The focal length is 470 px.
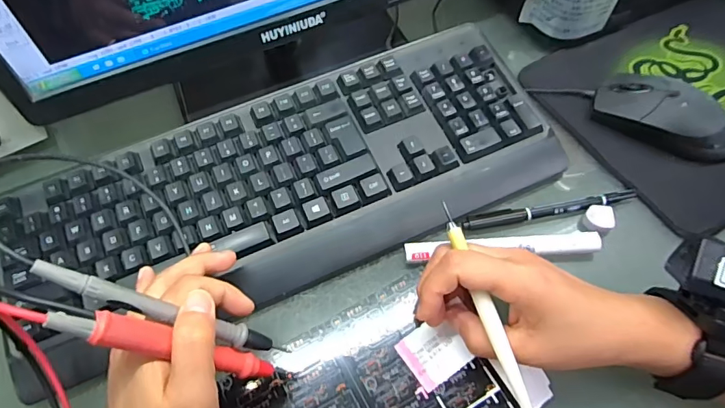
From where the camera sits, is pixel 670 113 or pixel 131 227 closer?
pixel 131 227

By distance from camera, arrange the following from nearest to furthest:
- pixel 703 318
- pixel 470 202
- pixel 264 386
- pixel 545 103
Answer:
pixel 703 318, pixel 264 386, pixel 470 202, pixel 545 103

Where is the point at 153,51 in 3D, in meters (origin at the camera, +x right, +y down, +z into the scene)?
(-0.164, -0.119, 0.361)

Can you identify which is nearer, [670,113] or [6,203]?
[6,203]

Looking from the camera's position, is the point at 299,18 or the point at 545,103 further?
the point at 545,103

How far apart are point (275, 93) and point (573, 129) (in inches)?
10.38

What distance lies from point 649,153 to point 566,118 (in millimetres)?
73

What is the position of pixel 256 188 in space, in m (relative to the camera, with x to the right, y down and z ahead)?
(-0.083, -0.012, 0.362)

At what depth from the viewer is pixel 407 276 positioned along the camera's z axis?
0.35 meters

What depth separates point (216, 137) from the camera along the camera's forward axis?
0.38 metres

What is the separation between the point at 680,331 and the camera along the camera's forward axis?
11.24 inches

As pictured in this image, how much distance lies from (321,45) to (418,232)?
9.82 inches

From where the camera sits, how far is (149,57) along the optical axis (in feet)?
1.19

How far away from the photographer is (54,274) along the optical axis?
0.22 m

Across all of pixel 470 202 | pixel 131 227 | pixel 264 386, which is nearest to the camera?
pixel 264 386

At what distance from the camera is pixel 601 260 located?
376mm

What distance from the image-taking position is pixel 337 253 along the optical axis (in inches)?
14.17

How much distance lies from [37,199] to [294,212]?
7.87 inches

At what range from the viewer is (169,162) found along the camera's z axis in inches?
14.57

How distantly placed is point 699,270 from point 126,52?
0.40 meters

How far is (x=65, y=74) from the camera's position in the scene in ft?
1.14

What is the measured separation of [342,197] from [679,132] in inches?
11.01

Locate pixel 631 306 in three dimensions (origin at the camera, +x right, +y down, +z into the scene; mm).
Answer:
(159, 61, 290)
